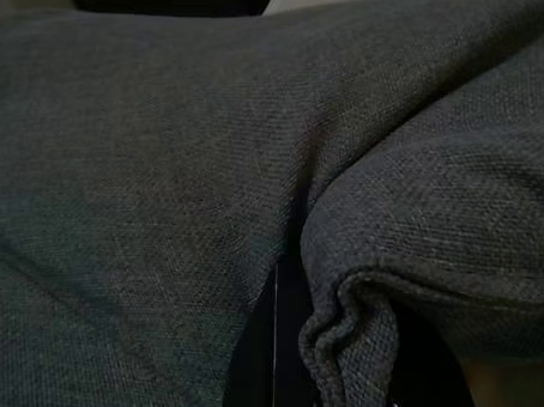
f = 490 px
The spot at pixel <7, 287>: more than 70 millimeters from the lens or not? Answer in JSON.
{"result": true}
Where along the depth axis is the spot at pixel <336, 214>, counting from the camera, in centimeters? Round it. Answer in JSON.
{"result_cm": 8}
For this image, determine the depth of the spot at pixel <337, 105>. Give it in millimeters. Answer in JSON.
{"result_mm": 100}
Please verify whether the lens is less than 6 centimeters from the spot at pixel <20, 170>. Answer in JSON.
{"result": false}
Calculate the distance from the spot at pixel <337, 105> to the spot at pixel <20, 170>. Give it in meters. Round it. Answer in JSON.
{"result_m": 0.08}
